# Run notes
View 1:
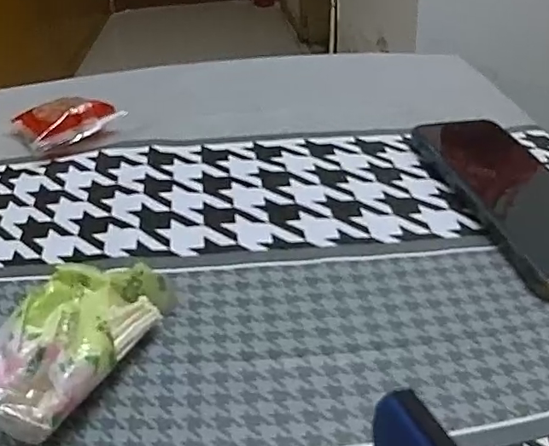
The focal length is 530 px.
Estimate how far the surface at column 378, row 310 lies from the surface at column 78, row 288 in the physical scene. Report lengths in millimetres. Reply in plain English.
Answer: Going straight from the surface at column 78, row 288 to the surface at column 378, row 310 covers 133 millimeters.
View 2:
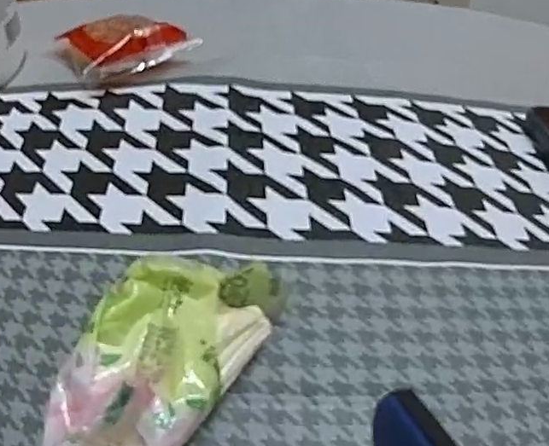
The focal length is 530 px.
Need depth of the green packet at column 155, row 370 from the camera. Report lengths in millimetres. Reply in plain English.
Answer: Looking through the camera, the green packet at column 155, row 370 is about 135 millimeters away.
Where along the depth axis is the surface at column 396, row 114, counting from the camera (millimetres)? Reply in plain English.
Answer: The distance between the camera and the surface at column 396, row 114 comes out to 288 millimeters.
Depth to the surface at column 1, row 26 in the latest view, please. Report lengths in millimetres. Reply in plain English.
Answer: The scene depth at the surface at column 1, row 26 in the latest view is 271 millimeters.
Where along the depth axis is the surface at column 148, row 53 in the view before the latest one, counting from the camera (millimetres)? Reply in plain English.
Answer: Measured from the camera, the surface at column 148, row 53 in the view before the latest one is 2745 millimeters away.
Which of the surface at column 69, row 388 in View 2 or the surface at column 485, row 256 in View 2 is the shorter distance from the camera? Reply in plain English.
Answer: The surface at column 69, row 388 in View 2 and the surface at column 485, row 256 in View 2 differ in depth, and the closer of them is the surface at column 69, row 388 in View 2.
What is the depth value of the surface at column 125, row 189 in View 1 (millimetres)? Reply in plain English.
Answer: From where the picture was taken, the surface at column 125, row 189 in View 1 is about 313 millimeters away.
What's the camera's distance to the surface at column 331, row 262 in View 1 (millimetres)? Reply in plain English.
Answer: The surface at column 331, row 262 in View 1 lies at roughly 262 millimeters from the camera.
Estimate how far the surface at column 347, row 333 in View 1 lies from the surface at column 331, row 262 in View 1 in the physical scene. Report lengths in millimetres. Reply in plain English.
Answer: The Euclidean distance from the surface at column 331, row 262 in View 1 to the surface at column 347, row 333 in View 1 measures 46 millimeters.
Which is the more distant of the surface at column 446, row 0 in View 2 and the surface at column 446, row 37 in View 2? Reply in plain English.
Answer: Measured from the camera, the farther of the surface at column 446, row 0 in View 2 and the surface at column 446, row 37 in View 2 is the surface at column 446, row 0 in View 2.
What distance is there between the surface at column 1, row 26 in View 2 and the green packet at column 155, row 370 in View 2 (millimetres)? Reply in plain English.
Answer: The direct distance between the surface at column 1, row 26 in View 2 and the green packet at column 155, row 370 in View 2 works out to 248 millimeters.
